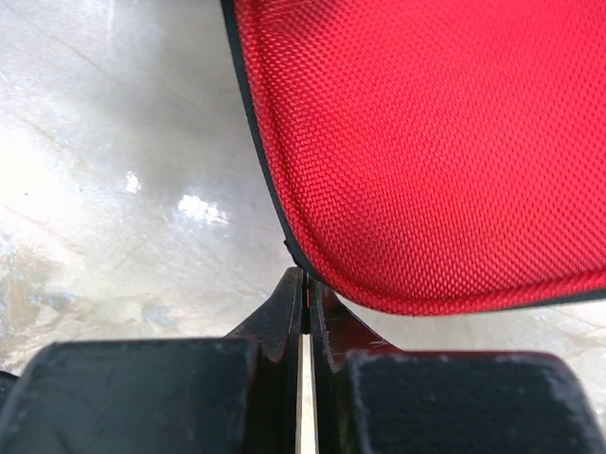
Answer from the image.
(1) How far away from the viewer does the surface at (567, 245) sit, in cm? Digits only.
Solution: 10.6
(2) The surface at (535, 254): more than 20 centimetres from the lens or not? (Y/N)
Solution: N
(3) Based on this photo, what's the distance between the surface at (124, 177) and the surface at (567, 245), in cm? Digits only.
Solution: 19.3
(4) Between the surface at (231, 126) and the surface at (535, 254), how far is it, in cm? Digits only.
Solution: 14.3
